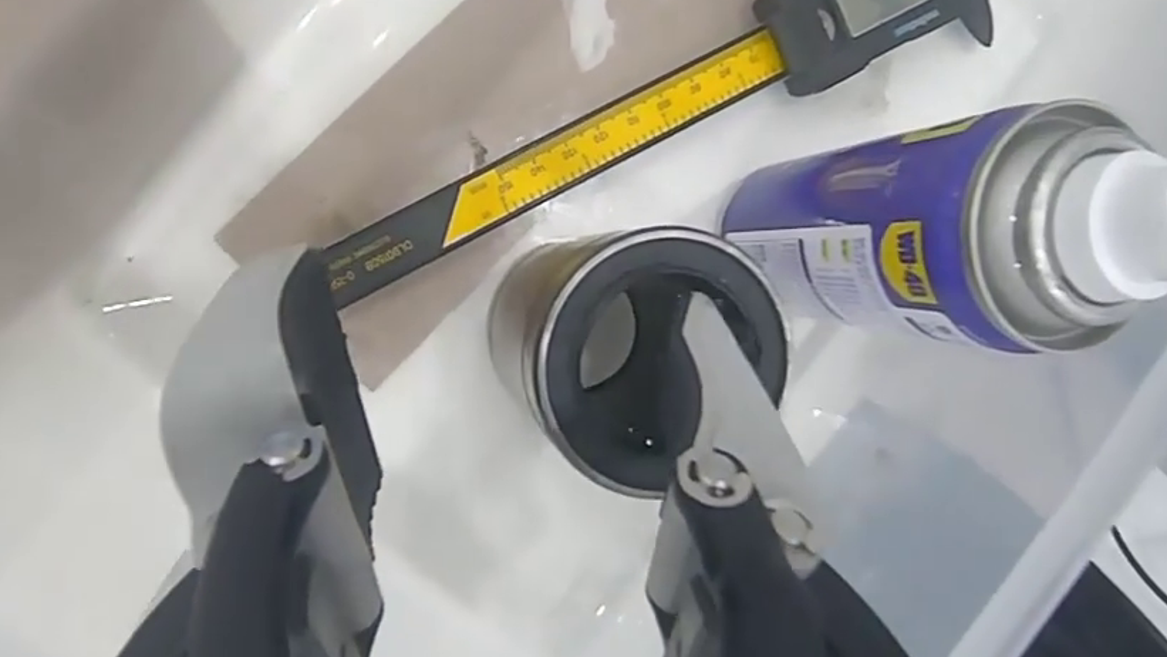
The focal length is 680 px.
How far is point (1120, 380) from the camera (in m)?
0.123
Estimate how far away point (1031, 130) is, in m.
0.110
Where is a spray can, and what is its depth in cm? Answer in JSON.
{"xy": [1014, 229], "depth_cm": 10.6}
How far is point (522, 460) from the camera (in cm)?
19.6
